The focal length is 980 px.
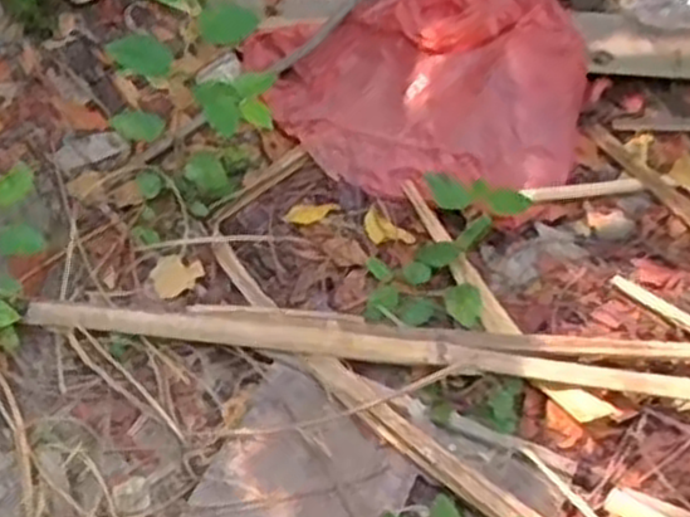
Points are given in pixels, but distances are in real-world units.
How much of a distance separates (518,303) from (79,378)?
17.76 inches

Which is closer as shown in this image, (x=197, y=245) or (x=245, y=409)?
(x=245, y=409)

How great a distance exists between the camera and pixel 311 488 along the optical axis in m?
0.85

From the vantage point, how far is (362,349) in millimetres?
930

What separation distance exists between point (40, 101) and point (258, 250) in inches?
13.70

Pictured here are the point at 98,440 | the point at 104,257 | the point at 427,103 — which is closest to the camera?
the point at 98,440

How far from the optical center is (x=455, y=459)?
88.4 centimetres

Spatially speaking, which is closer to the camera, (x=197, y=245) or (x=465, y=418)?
(x=465, y=418)

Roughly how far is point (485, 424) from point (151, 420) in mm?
306

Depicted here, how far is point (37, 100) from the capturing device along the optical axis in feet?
3.81

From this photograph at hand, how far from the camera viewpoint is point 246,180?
3.610 feet

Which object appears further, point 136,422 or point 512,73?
point 512,73

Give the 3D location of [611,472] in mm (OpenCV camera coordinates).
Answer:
(242, 197, 926)

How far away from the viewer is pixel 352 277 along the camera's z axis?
3.407ft

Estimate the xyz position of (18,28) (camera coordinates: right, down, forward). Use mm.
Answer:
(-414, -291, 1222)

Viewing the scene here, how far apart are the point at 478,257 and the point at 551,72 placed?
272 millimetres

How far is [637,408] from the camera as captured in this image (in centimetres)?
96.9

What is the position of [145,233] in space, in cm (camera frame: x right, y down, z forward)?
(-21.2, -2.7, 102.8)

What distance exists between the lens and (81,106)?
1.16 m

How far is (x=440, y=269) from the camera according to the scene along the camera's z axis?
1.03 m

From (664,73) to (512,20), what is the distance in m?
0.20

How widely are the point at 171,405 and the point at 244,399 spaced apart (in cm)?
6.9

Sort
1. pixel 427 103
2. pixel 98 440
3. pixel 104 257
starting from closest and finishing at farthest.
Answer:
pixel 98 440
pixel 104 257
pixel 427 103
